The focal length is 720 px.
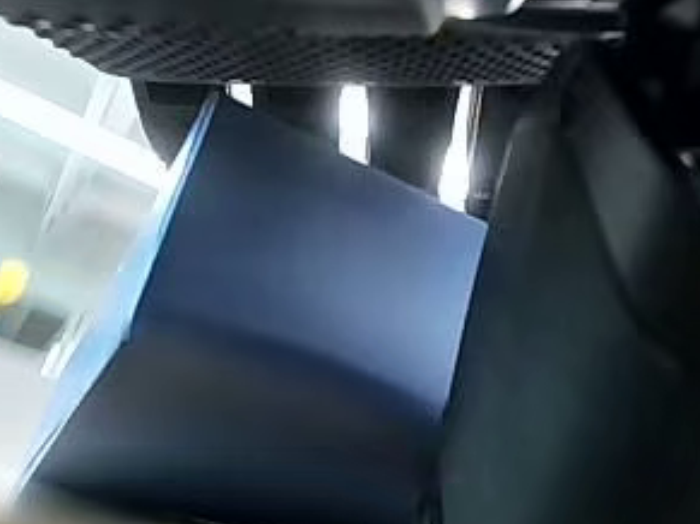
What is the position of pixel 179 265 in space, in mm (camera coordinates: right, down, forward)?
(-26, 1, 109)

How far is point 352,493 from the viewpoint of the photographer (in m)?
0.134

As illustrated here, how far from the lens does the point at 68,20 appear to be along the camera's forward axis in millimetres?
63

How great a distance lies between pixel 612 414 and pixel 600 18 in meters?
0.036

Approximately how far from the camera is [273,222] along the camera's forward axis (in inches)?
4.52

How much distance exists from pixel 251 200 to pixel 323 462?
0.050 m

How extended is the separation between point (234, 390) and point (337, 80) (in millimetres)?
53

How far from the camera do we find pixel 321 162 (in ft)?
0.400

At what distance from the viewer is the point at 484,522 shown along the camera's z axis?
0.069 m

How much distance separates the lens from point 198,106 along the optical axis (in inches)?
4.77

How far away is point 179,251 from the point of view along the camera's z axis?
0.347 feet

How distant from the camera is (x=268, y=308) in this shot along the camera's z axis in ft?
0.363

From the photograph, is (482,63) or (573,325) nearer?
(573,325)

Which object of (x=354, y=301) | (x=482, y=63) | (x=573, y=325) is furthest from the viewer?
(x=354, y=301)

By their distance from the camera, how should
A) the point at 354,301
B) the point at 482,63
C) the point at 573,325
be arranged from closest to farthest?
1. the point at 573,325
2. the point at 482,63
3. the point at 354,301

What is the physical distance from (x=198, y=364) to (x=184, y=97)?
0.045 metres

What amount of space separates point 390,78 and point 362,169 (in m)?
0.042

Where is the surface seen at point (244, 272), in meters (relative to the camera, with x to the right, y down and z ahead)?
(-0.016, 0.002, 0.111)

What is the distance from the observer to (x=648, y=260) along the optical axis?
0.048 m

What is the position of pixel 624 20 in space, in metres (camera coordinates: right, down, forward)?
(0.021, -0.019, 0.056)

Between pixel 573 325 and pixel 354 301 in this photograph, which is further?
pixel 354 301

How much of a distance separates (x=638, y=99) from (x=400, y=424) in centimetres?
7.6
